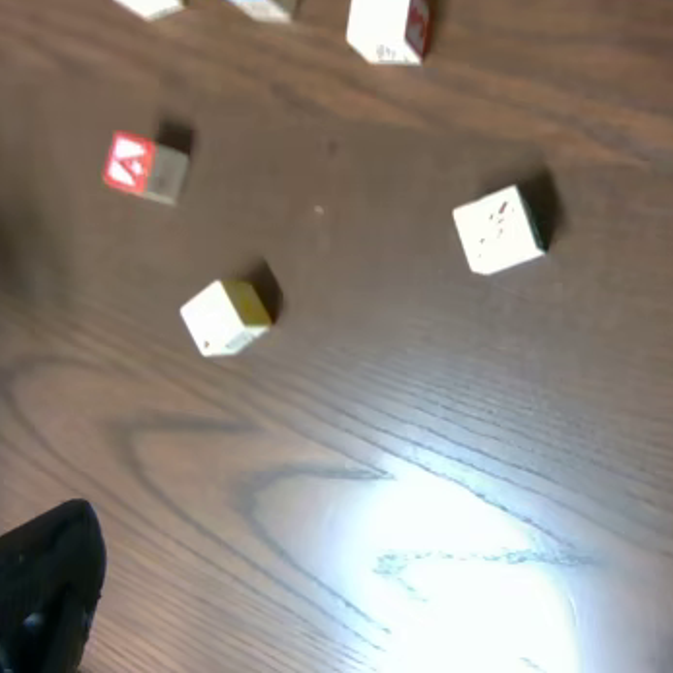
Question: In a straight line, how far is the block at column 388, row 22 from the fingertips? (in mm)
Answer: 264 mm

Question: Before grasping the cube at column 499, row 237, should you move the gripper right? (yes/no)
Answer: yes

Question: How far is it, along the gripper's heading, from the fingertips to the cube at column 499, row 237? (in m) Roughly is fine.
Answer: 0.20 m

